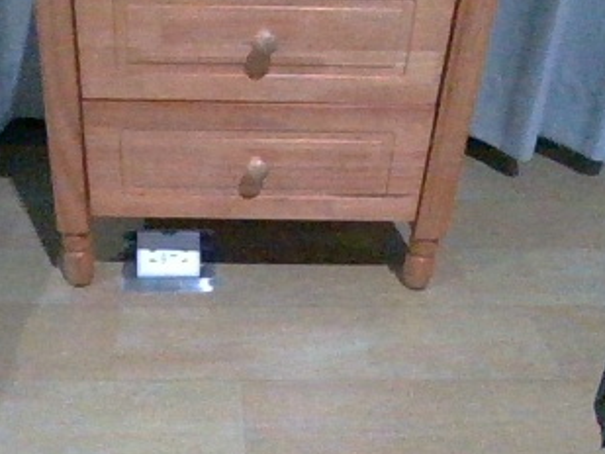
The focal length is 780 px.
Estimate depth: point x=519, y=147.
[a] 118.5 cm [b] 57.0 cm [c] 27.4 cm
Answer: [a] 118.5 cm
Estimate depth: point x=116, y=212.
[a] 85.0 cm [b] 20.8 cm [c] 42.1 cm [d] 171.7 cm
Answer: [a] 85.0 cm
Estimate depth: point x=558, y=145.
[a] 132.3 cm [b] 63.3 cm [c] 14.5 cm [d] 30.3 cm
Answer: [a] 132.3 cm
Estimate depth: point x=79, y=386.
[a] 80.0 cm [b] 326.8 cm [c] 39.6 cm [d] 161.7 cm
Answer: [a] 80.0 cm
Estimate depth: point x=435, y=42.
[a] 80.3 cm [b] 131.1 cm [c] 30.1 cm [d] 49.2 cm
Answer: [a] 80.3 cm
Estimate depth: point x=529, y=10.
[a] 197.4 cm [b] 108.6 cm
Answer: [b] 108.6 cm
